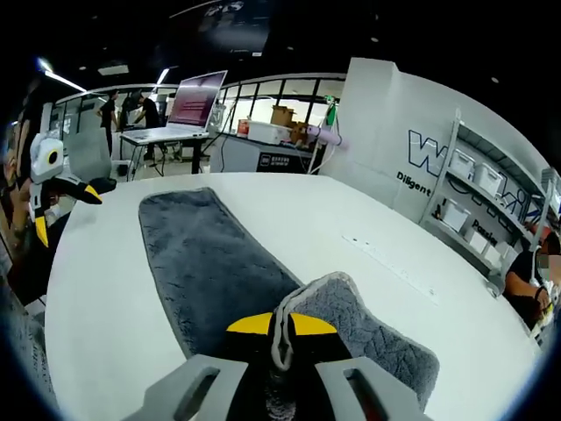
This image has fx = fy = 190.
the depth at the monitor @ 195,98, in meters? Round it. Just the number. 0.5
Quick check: how far is the flat towel @ 206,259 from the monitor @ 195,98, in meters? Round it. Just the number. 0.7
Is pixel 410,161 or the flat towel @ 206,259 the nearer one? flat towel @ 206,259
From where this photo was taken, how far away is pixel 234,89, in meters? Round it. Just the number. 4.8
Pixel 437,202 — depth, in meters? Round it. Just the number. 1.6
